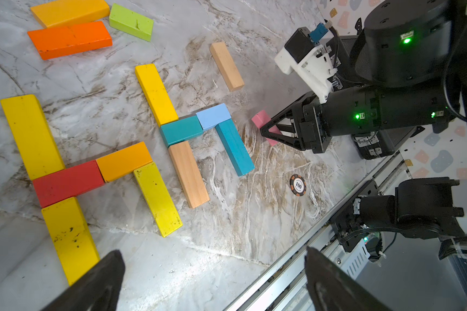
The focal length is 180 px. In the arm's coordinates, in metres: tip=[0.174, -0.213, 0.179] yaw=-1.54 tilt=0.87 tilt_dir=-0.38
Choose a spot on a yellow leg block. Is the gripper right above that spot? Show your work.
Yellow leg block: at (22, 108)
Spot straight below the gripper: (161, 235)
Gap right in the picture ≈ -0.162 m
Gap up in the picture ≈ 0.129 m
Picture right, in the arm's axes = (cos(yaw), sin(yaw)) = (cos(-1.54), sin(-1.54)) = (0.031, -1.000)
Picture up, in the arm's axes = (-sin(yaw), cos(yaw)) = (1.000, 0.031)
Move = gap right * picture right + gap up * picture up = -0.162 * (0.031, -1.000) + 0.129 * (1.000, 0.031) = (0.124, 0.166) m
Target = tip + move = (0.174, -0.213) + (0.124, 0.166) = (0.298, -0.047) m
Distance to move = sqrt(0.124^2 + 0.166^2) = 0.207 m
Lined up (within 0.02 m)? 0.207 >= 0.02, so no
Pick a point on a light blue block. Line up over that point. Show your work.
Light blue block: at (226, 129)
Spot straight below the gripper: (161, 235)
Gap right in the picture ≈ 0.094 m
Gap up in the picture ≈ 0.150 m
Picture right, in the arm's axes = (cos(yaw), sin(yaw)) = (cos(-1.54), sin(-1.54)) = (0.031, -1.000)
Picture up, in the arm's axes = (-sin(yaw), cos(yaw)) = (1.000, 0.031)
Move = gap right * picture right + gap up * picture up = 0.094 * (0.031, -1.000) + 0.150 * (1.000, 0.031) = (0.153, -0.089) m
Target = tip + move = (0.174, -0.213) + (0.153, -0.089) = (0.327, -0.302) m
Distance to move = sqrt(0.153^2 + (-0.089)^2) = 0.177 m
Lined up to begin with (within 0.02 m)? 0.177 >= 0.02, so no
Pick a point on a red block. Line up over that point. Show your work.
Red block: at (63, 184)
Spot straight below the gripper: (161, 235)
Gap right in the picture ≈ -0.109 m
Gap up in the picture ≈ 0.052 m
Picture right, in the arm's axes = (cos(yaw), sin(yaw)) = (cos(-1.54), sin(-1.54)) = (0.031, -1.000)
Picture up, in the arm's axes = (-sin(yaw), cos(yaw)) = (1.000, 0.031)
Move = gap right * picture right + gap up * picture up = -0.109 * (0.031, -1.000) + 0.052 * (1.000, 0.031) = (0.049, 0.111) m
Target = tip + move = (0.174, -0.213) + (0.049, 0.111) = (0.223, -0.102) m
Distance to move = sqrt(0.049^2 + 0.111^2) = 0.121 m
Lined up to begin with (within 0.02 m)? 0.121 >= 0.02, so no
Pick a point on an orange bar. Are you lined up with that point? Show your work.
Orange bar: at (56, 42)
Spot straight below the gripper: (161, 235)
Gap right in the picture ≈ -0.149 m
Gap up in the picture ≈ 0.222 m
Picture right, in the arm's axes = (cos(yaw), sin(yaw)) = (cos(-1.54), sin(-1.54)) = (0.031, -1.000)
Picture up, in the arm's axes = (-sin(yaw), cos(yaw)) = (1.000, 0.031)
Move = gap right * picture right + gap up * picture up = -0.149 * (0.031, -1.000) + 0.222 * (1.000, 0.031) = (0.217, 0.156) m
Target = tip + move = (0.174, -0.213) + (0.217, 0.156) = (0.391, -0.057) m
Distance to move = sqrt(0.217^2 + 0.156^2) = 0.267 m
Lined up (within 0.02 m)? 0.267 >= 0.02, so no
